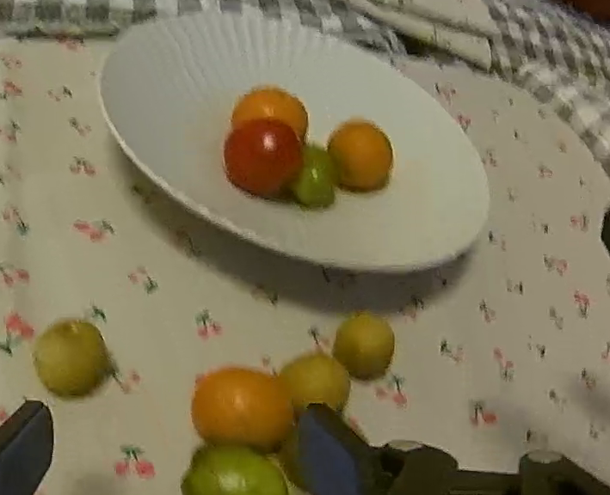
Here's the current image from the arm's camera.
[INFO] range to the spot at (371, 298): 31.1 cm
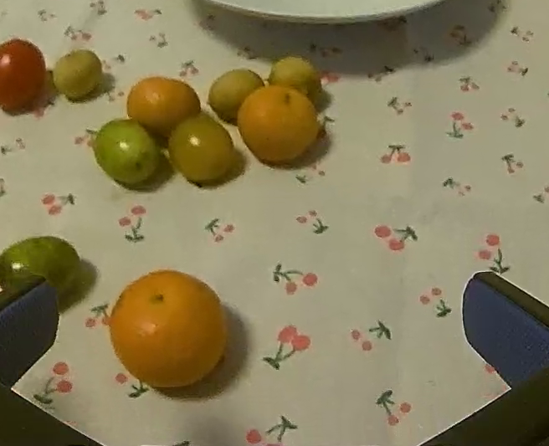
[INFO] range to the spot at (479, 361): 22.3 cm
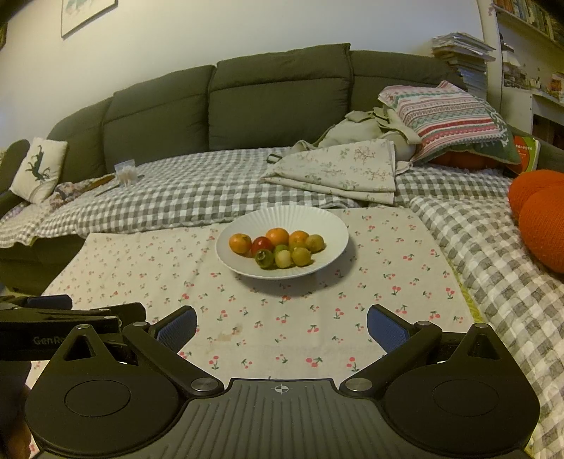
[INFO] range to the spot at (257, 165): 75.5 cm
